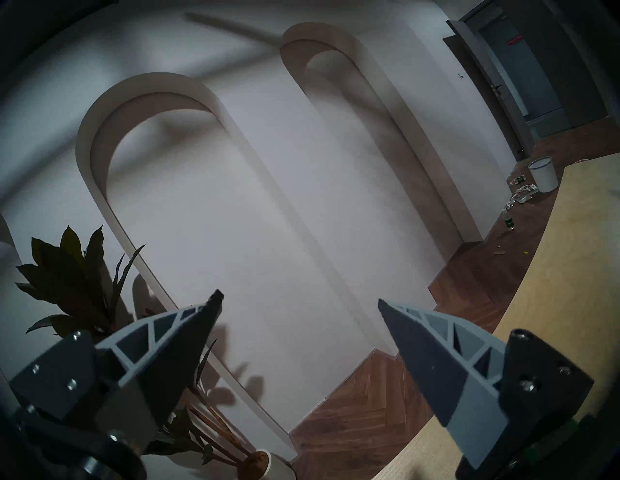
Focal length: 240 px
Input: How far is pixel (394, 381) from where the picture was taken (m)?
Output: 1.2
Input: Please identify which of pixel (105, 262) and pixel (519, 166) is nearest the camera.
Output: pixel (105, 262)
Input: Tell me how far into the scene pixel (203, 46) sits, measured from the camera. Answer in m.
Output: 1.2
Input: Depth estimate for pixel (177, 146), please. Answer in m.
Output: 1.3
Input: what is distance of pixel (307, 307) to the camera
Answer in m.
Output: 1.4
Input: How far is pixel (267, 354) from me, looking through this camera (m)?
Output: 1.3
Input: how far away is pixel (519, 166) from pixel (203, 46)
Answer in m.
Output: 3.6
